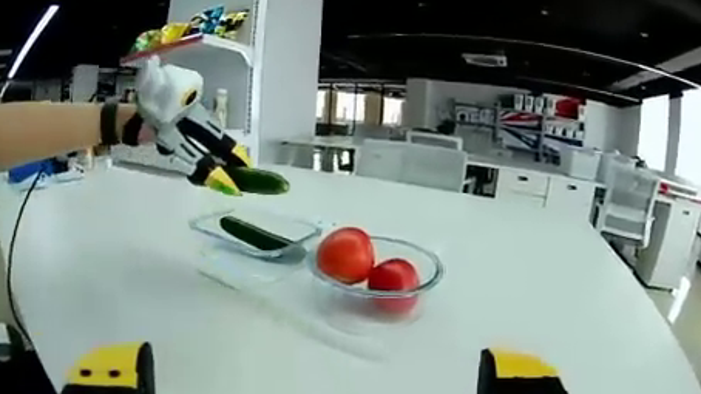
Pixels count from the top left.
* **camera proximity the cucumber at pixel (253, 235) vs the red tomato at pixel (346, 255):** red tomato
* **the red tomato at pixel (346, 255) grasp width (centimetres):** 6.7
